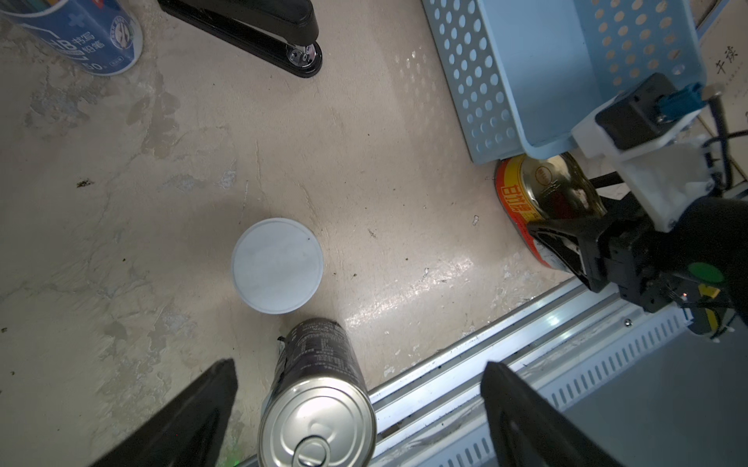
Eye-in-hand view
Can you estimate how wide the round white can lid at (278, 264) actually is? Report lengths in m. 0.065 meters.
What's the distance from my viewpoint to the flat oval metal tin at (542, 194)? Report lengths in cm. 26.4 centimeters.
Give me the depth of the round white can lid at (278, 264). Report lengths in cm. 18.8 centimeters.
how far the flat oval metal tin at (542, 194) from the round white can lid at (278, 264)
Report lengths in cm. 25.9 centimeters.
